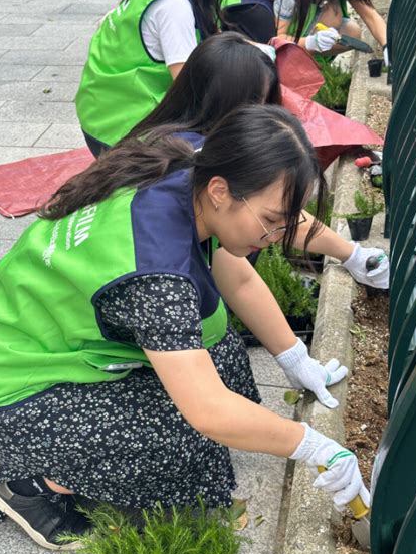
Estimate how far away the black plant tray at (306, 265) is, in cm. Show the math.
Endpoints: (288, 260), (323, 261)
Real span ≈ 15.0 cm
Apparent span = √((323 - 288)² + (261 - 260)²) = 35 px
Focal length ≈ 860 px
Distance from the camera = focal length · real span / apparent span = 860 · 15.0 / 35 = 368.6 cm
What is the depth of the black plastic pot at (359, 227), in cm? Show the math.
Endpoints: (346, 220), (372, 220)
Real span ≈ 10.6 cm
Apparent span = 372 - 346 = 26 px
Distance from the camera = focal length · real span / apparent span = 860 · 10.6 / 26 = 350.6 cm
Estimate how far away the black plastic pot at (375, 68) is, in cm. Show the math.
Endpoints: (375, 58), (375, 77)
Real span ≈ 12.3 cm
Apparent span = 77 - 58 = 19 px
Distance from the camera = focal length · real span / apparent span = 860 · 12.3 / 19 = 556.7 cm
